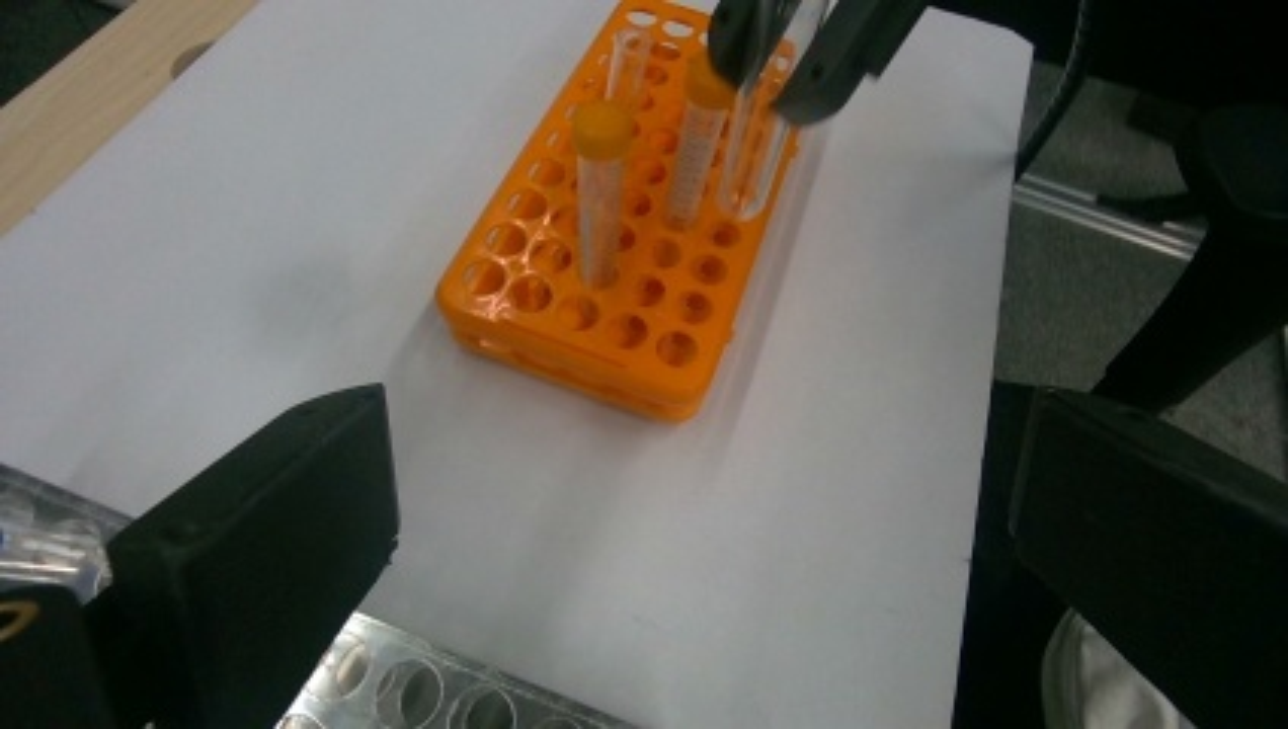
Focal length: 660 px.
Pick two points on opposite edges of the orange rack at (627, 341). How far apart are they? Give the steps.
Real size ≈ 12.4 cm
Edges: (522, 152), (754, 257)
Size in the image = √((754 − 522)² + (257 − 152)²) = 255 px
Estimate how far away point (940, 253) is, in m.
0.378
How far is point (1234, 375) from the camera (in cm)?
116.1
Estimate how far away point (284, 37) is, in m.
0.417
